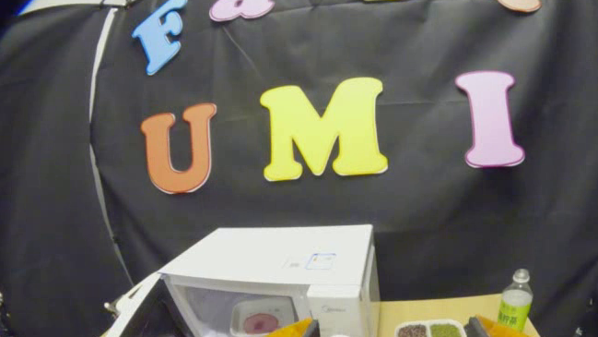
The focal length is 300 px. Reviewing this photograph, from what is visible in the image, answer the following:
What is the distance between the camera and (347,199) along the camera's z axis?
32.55 inches

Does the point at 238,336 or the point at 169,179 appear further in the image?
the point at 169,179

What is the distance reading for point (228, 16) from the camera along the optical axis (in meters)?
0.848

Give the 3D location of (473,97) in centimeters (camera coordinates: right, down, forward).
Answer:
(45.1, -23.8, 67.8)

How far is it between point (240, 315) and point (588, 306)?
1.220 metres

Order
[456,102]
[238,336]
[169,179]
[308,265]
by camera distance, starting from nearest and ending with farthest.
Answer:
[308,265], [238,336], [456,102], [169,179]

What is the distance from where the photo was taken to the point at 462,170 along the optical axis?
70.4cm

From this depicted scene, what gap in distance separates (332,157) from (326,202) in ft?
0.486

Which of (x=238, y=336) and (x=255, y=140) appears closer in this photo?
(x=238, y=336)

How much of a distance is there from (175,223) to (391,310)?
79.6 centimetres

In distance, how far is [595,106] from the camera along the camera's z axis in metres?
0.520

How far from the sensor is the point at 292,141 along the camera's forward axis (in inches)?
34.01

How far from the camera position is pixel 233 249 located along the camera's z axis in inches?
25.05

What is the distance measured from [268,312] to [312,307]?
0.969ft

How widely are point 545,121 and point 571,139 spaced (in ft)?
0.348

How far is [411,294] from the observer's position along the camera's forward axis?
2.593ft

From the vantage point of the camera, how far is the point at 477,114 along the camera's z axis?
0.677 metres

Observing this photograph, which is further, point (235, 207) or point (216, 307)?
point (235, 207)

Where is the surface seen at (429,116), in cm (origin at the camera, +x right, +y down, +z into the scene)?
(34.5, -16.9, 73.5)

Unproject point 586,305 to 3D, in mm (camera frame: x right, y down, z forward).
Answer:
(1026, 551, 571)

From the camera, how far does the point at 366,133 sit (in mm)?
801

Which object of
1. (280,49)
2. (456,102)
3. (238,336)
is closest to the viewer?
(238,336)

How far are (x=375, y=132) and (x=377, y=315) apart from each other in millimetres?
541
